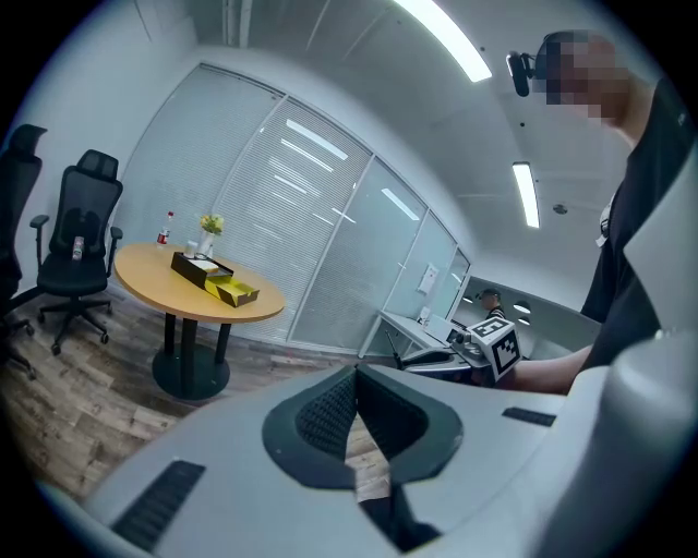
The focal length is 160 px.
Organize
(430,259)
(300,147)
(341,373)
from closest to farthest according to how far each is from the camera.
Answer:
(341,373) < (300,147) < (430,259)

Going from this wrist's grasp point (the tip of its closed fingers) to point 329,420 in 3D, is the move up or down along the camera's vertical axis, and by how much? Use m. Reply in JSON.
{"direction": "down", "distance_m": 0.023}

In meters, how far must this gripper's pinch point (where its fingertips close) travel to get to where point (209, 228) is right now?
1.13

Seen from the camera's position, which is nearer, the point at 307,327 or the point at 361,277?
the point at 307,327

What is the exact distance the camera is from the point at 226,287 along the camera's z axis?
0.71m

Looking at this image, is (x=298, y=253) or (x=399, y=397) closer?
(x=399, y=397)

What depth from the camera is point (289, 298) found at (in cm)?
161.7

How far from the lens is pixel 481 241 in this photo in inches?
131.37

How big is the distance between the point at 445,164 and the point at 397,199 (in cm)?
113.1

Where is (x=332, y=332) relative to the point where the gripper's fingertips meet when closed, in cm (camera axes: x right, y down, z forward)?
(-23.4, 61.1, 186.6)

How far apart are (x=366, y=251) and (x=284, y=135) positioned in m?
1.47

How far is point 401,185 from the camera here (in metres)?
1.88

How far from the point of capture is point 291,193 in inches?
53.87

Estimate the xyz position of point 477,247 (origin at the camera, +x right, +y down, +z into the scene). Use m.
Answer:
(2.987, -0.747, 3.292)

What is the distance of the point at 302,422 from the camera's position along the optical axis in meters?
0.06

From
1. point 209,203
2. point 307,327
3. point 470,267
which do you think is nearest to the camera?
point 209,203

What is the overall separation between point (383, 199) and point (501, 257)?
10.950 ft

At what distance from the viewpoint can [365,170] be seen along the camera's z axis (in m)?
1.61

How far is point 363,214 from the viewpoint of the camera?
1.75m

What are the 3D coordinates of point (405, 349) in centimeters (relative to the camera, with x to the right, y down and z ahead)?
(102.1, 130.5, 285.3)

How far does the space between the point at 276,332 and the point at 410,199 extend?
232.3cm

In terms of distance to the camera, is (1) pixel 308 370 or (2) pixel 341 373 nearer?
(2) pixel 341 373

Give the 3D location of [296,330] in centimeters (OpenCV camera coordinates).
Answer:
(-60.6, 57.5, 174.7)

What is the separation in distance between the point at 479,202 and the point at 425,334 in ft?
8.35

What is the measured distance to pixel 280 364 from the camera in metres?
1.42

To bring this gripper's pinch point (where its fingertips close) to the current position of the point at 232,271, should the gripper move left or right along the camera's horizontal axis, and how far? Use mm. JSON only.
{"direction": "left", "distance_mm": 632}

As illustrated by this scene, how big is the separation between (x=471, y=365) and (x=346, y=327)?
194.5cm
